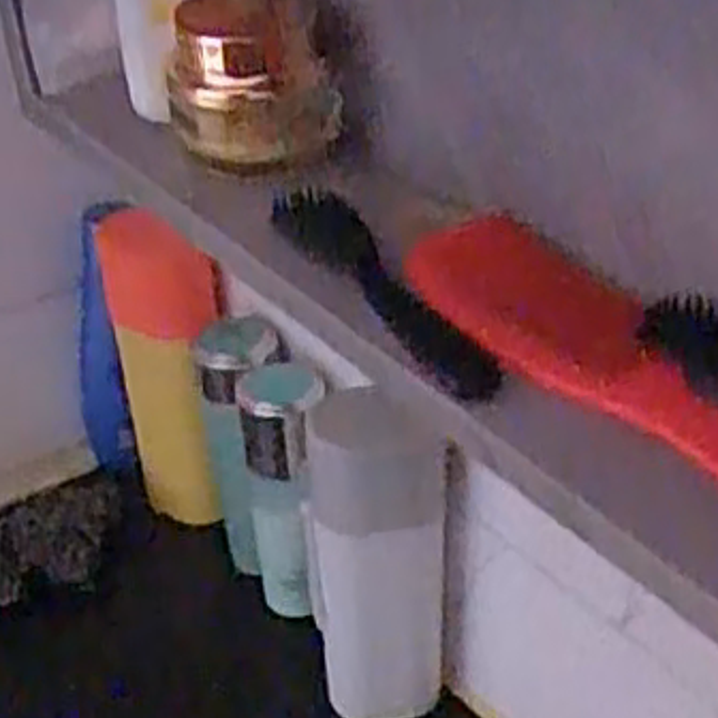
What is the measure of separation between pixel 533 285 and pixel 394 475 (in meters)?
0.169

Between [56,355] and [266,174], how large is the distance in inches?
13.51

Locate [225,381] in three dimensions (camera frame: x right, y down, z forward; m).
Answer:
(-0.069, 0.012, 0.688)

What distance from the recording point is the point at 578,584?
2.110ft

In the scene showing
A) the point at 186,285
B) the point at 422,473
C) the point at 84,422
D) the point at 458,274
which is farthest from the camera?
the point at 84,422

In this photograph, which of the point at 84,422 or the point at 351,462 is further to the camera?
the point at 84,422

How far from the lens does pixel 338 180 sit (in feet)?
1.679

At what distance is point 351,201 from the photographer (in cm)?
50.7

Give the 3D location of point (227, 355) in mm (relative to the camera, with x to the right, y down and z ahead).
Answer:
(-71, -1, 723)

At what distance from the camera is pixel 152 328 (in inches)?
29.65

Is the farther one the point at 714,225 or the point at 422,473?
the point at 422,473

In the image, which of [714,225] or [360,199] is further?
[360,199]

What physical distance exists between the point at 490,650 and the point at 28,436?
0.378 meters

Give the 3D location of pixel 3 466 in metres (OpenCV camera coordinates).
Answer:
(-0.248, 0.077, 0.925)

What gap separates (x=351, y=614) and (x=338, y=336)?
37.5cm

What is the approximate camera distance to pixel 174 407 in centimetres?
78.2

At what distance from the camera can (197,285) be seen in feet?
2.373

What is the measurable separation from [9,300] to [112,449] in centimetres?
13.4

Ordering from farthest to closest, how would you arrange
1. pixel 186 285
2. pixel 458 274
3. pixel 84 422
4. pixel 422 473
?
pixel 84 422 → pixel 186 285 → pixel 422 473 → pixel 458 274

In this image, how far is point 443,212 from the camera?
1.596ft

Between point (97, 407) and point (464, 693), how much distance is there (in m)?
0.313

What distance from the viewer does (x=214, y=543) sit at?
2.690ft

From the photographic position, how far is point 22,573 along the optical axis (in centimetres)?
80.2
